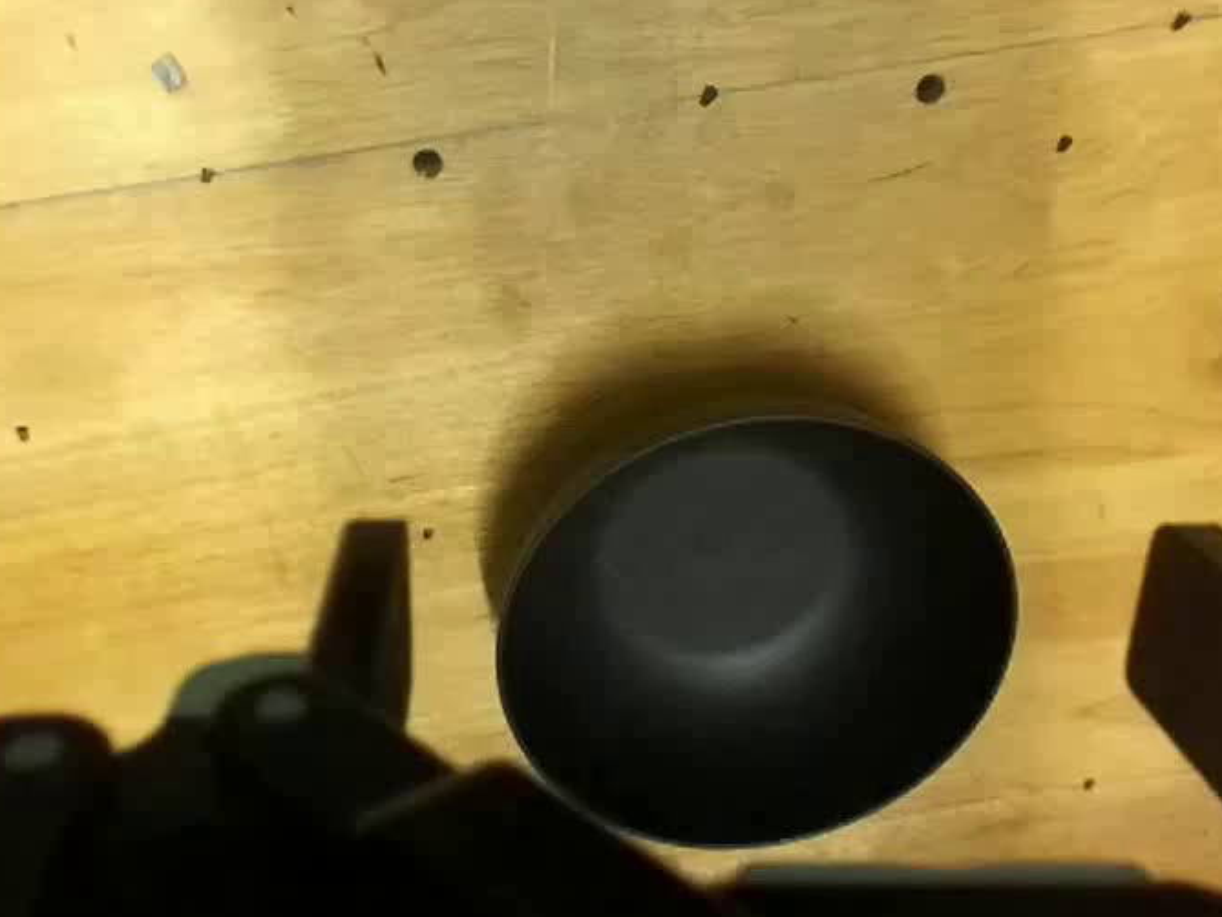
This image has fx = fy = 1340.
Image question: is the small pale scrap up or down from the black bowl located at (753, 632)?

up

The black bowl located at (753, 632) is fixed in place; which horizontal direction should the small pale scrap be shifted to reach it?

right

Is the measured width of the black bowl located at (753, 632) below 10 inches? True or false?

true

